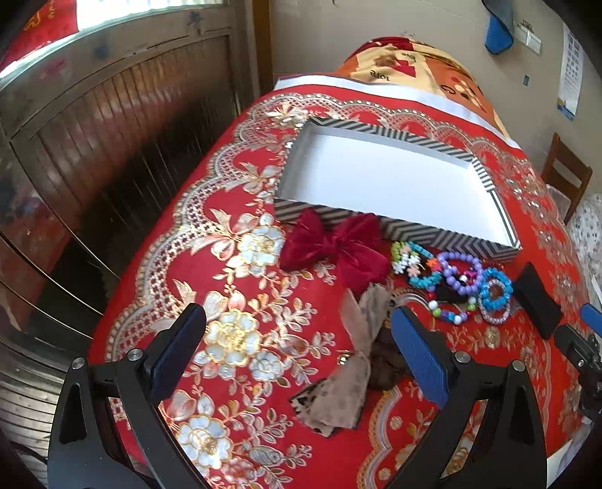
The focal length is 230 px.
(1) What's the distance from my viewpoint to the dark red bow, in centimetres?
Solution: 22.2
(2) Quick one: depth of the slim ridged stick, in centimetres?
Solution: No slim ridged stick in view.
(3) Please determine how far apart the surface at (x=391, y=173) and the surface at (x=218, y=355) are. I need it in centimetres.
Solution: 32.9
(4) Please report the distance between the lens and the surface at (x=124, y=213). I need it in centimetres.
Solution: 32.7
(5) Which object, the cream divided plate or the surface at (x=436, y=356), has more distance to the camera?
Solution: Cream divided plate not visible.
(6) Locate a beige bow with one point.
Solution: (x=349, y=369)
